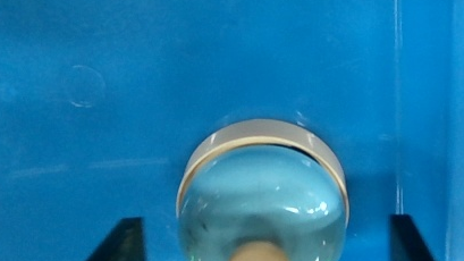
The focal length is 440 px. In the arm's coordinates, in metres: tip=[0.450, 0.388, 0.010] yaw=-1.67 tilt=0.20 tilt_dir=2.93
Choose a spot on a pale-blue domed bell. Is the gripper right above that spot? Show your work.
Pale-blue domed bell: at (263, 215)
Spot straight below the gripper: (266, 226)
Offset right in the picture ~ 0.001 m
Offset up in the picture ~ 0.020 m
Picture right, in the arm's axes = (cos(yaw), sin(yaw)) = (cos(-1.67), sin(-1.67)) = (-0.099, -0.995)
Picture up, in the arm's axes = (-sin(yaw), cos(yaw)) = (0.995, -0.099)
Move = offset right * picture right + offset up * picture up = 0.001 * (-0.099, -0.995) + 0.020 * (0.995, -0.099) = (0.020, -0.003) m
Target = tip + move = (0.450, 0.388) + (0.020, -0.003) = (0.470, 0.385) m
Length of the move = sqrt(0.020**2 + (-0.003)**2) = 0.02022 m
Lined up (within 0.02 m)? 0.02022 >= 0.02, so no
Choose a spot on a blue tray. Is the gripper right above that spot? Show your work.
Blue tray: at (100, 19)
Spot straight below the gripper: (266, 226)
Offset right in the picture ~ -0.056 m
Offset up in the picture ~ 0.077 m
Picture right, in the arm's axes = (cos(yaw), sin(yaw)) = (cos(-1.67), sin(-1.67)) = (-0.099, -0.995)
Picture up, in the arm's axes = (-sin(yaw), cos(yaw)) = (0.995, -0.099)
Move = offset right * picture right + offset up * picture up = -0.056 * (-0.099, -0.995) + 0.077 * (0.995, -0.099) = (0.082, 0.048) m
Target = tip + move = (0.450, 0.388) + (0.082, 0.048) = (0.532, 0.436) m
Length of the move = sqrt(0.082**2 + 0.048**2) = 0.095 m
Lined up (within 0.02 m)? 0.095 >= 0.02, so no
